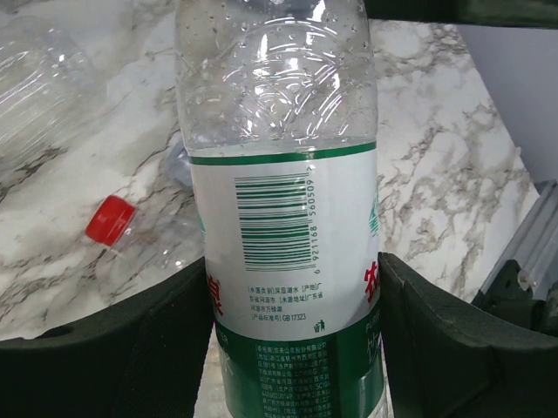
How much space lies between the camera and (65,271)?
26.9 cm

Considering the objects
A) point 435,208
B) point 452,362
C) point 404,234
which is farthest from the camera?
point 435,208

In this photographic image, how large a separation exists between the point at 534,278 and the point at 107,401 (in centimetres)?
64.4

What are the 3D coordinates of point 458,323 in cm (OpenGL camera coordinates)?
(3.8, -2.4, -7.6)

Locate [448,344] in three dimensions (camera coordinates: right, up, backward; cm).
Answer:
(3.2, -2.6, -6.9)

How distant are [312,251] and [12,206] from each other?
24.2cm

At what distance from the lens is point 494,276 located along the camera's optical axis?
501 millimetres

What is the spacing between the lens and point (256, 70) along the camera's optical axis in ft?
0.329

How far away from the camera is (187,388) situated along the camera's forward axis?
0.109 meters

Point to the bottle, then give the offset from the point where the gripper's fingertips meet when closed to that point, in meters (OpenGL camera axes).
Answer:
(287, 226), offset (-0.005, 0.016, 0.046)

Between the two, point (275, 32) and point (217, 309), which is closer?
point (275, 32)

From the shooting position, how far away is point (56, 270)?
267mm

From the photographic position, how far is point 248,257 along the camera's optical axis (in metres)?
0.107

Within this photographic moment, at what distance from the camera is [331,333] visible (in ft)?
0.364

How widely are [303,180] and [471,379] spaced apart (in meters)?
0.060

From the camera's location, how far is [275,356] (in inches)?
4.40

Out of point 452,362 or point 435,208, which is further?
point 435,208

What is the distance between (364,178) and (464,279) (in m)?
0.429
